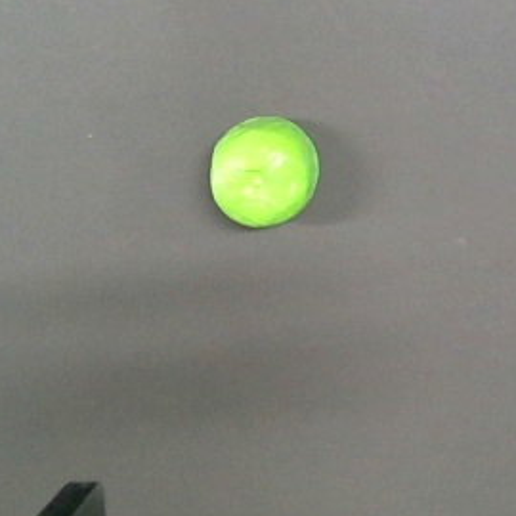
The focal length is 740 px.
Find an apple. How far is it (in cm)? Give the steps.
Location: (262, 171)
Edge pixels: (209, 172), (320, 172)
Apparent span = 320 - 209 = 111 px
True span: about 7.6 cm
Depth = focal length * true span / apparent span = 740 * 7.6 / 111 = 50.7 cm
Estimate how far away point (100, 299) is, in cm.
58.5
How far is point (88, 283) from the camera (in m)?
0.581
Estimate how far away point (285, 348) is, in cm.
59.7
